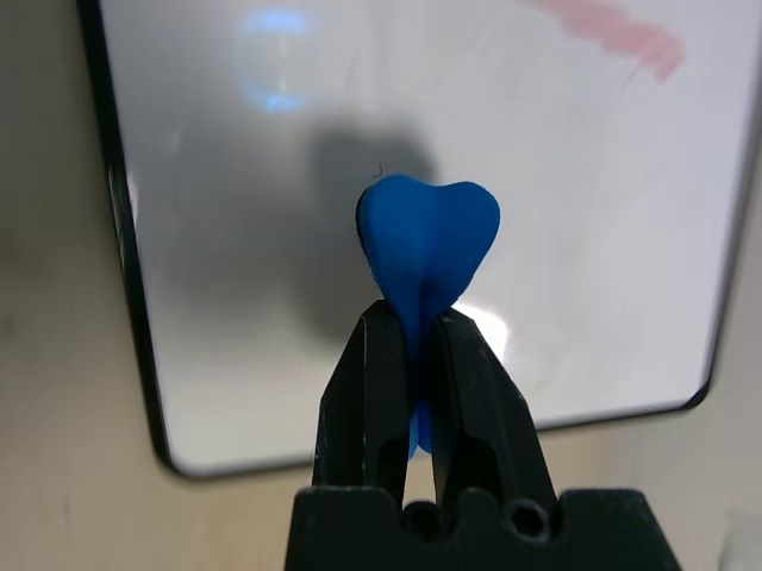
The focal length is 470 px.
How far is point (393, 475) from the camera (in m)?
0.082
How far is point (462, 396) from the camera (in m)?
0.086
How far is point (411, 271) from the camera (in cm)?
11.3
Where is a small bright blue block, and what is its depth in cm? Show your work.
Location: (429, 238)
Opposite edges: (361, 236), (462, 292)
Size in the image = √((462 - 361)² + (292 - 236)²) = 115 px
Actual size ≈ 2.8 cm
Distance = focal length · actual size / size in the image = 470 · 2.8 / 115 = 11.4 cm
